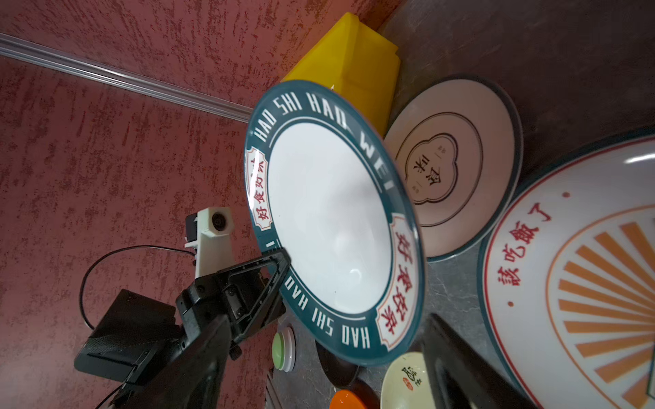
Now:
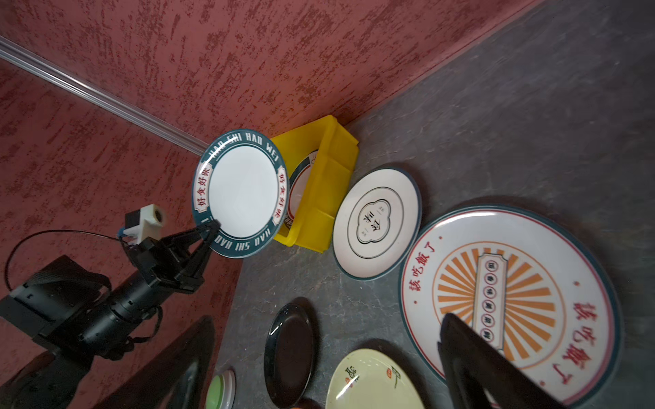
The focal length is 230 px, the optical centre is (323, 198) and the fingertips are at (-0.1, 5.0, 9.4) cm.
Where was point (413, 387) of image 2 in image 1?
out of view
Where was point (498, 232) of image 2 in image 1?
out of view
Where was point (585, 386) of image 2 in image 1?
out of view
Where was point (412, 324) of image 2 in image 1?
[504, 335]
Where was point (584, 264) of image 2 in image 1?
out of view
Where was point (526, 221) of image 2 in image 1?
out of view
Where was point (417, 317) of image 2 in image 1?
[514, 327]
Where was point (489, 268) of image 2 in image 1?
out of view
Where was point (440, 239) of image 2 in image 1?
[566, 198]
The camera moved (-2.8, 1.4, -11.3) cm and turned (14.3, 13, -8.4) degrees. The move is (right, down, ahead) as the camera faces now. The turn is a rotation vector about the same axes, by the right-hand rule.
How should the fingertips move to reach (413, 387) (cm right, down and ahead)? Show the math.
Same point in image 1: out of view, so can't triangulate
Depth ≈ 24.6 cm
Right of the camera ≈ 9.7 cm
Down from the camera ≈ 18.9 cm
Offset = (right, down, depth) − fingertips = (9.7, 18.9, 24.6) − (-0.1, 5.0, 9.4) = (9.8, 13.9, 15.2) cm
Between the fingers? no
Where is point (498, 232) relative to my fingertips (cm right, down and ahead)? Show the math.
Same point in image 1: out of view, so can't triangulate
Depth ≈ 24.7 cm
Right of the camera ≈ 18.9 cm
Down from the camera ≈ 3.5 cm
Offset = (right, down, depth) − fingertips = (18.9, 3.5, 24.7) − (-0.1, 5.0, 9.4) = (19.0, -1.5, 15.3) cm
Between the fingers? no
